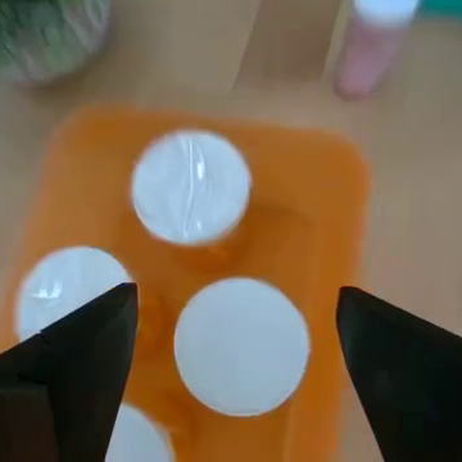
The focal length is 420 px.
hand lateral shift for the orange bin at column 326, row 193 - right by 1.8 in
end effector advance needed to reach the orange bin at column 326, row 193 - 3.4 in
